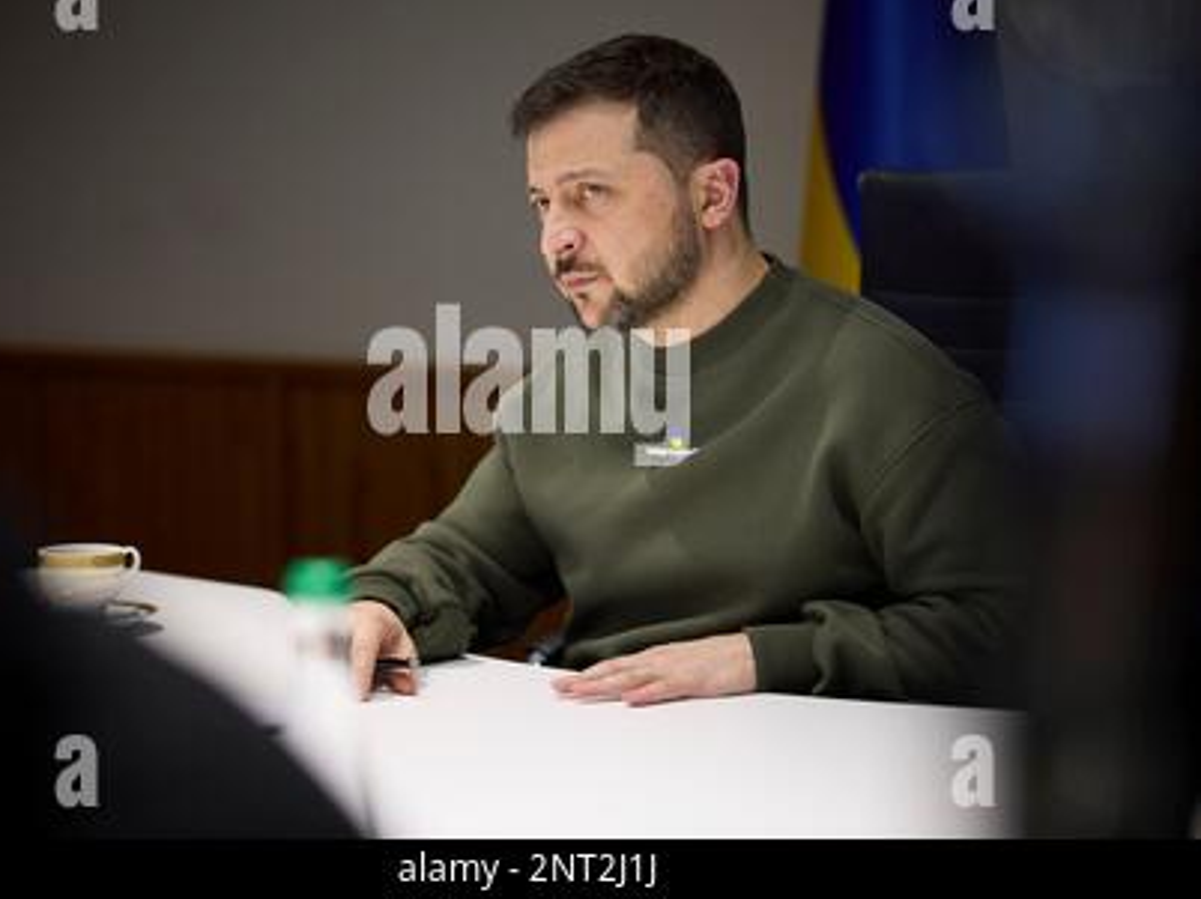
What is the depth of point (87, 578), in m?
3.379
